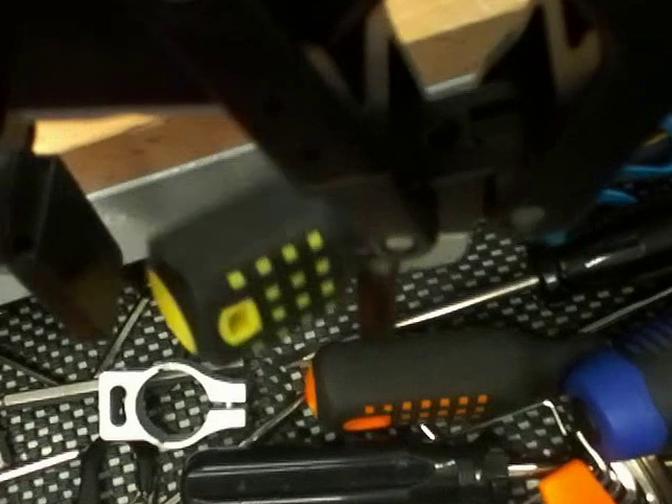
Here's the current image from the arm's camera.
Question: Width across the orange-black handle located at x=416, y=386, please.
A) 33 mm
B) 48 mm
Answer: A

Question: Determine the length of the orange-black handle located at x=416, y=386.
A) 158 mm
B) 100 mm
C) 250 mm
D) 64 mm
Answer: B

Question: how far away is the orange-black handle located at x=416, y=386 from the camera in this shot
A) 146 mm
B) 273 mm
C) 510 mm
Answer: B

